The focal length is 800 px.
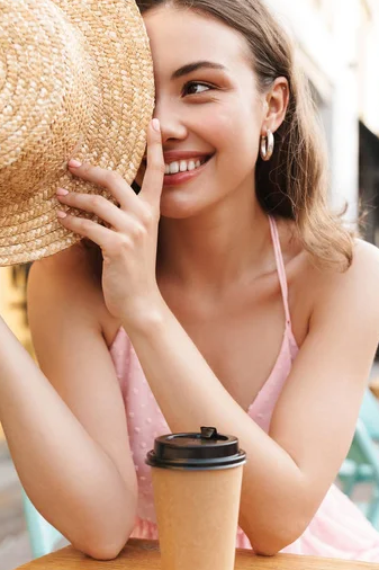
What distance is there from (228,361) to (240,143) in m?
0.48

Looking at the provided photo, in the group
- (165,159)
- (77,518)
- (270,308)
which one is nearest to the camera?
(77,518)

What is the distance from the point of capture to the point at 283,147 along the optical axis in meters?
1.79

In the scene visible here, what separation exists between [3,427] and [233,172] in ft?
2.08

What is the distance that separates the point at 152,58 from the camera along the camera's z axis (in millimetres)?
1431

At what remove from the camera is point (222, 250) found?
1780 mm

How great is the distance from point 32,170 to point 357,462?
185 cm

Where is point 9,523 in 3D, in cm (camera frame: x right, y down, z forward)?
(-89, 118, 400)

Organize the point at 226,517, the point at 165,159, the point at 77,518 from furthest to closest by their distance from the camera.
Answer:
the point at 165,159 → the point at 77,518 → the point at 226,517

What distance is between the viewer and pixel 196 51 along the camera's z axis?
57.2 inches

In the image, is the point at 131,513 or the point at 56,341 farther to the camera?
the point at 56,341

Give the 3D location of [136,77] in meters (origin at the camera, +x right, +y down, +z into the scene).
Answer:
(-0.09, -0.35, 1.34)

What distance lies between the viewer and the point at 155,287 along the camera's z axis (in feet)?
4.17

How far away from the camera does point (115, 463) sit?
4.57 feet

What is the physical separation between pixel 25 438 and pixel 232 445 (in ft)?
1.49

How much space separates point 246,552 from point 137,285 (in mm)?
425

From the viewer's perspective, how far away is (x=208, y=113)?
1443 millimetres

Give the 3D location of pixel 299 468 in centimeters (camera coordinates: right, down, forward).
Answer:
(18, 29, 128)

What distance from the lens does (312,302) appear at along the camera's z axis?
160 centimetres

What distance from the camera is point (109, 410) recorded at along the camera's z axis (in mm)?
1444

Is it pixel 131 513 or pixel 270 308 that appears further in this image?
pixel 270 308

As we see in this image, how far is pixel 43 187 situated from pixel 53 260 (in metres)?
0.40

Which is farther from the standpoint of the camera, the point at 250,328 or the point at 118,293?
the point at 250,328
